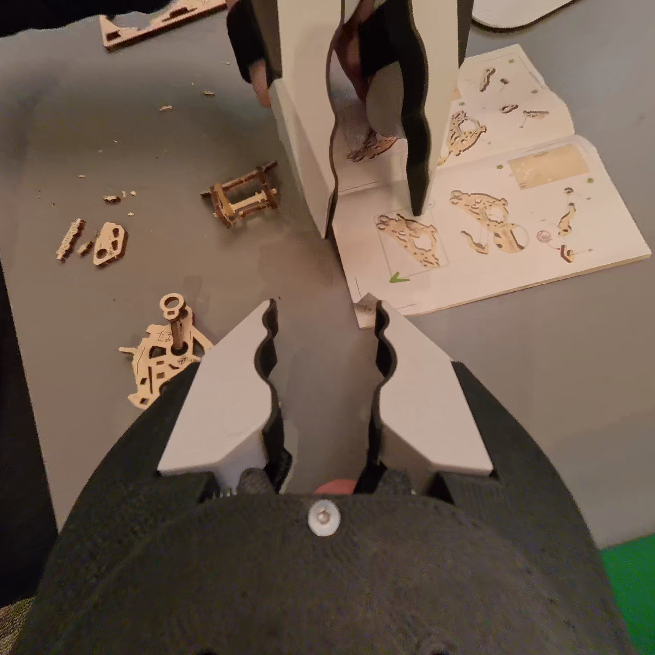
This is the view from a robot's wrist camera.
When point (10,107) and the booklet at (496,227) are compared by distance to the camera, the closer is the booklet at (496,227).
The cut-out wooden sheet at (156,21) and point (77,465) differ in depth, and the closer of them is point (77,465).
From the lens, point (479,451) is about 6.5 cm away.
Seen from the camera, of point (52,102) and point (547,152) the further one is point (52,102).
